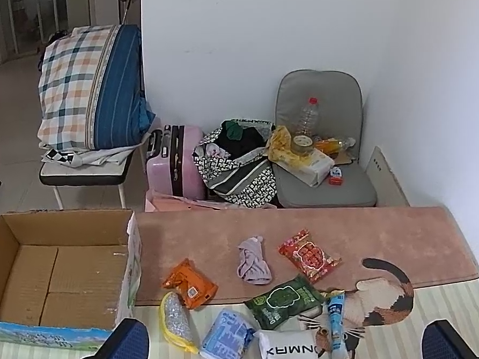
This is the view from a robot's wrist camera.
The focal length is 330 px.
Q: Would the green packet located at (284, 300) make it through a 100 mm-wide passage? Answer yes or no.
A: Yes
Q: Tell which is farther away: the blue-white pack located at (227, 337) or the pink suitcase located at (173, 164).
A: The pink suitcase
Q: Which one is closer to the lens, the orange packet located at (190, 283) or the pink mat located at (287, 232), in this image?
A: The orange packet
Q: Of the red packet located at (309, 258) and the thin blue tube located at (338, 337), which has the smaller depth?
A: The thin blue tube
